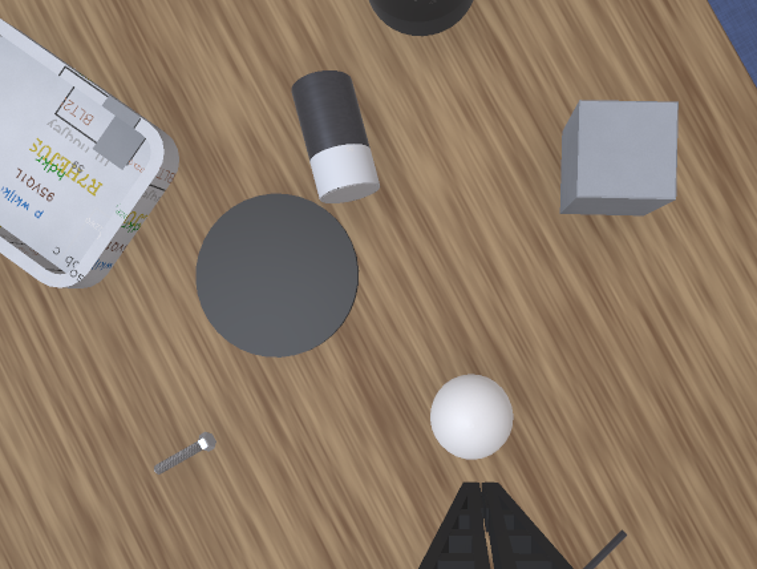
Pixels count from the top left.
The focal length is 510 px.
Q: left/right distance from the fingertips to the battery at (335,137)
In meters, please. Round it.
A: 0.07 to the left
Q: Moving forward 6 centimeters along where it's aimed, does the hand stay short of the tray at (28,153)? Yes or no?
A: yes
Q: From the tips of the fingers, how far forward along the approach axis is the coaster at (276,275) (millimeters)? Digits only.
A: 140
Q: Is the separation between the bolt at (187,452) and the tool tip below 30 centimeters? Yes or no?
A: yes
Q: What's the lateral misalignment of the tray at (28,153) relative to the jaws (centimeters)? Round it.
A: 25 to the left
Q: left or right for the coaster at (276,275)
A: left
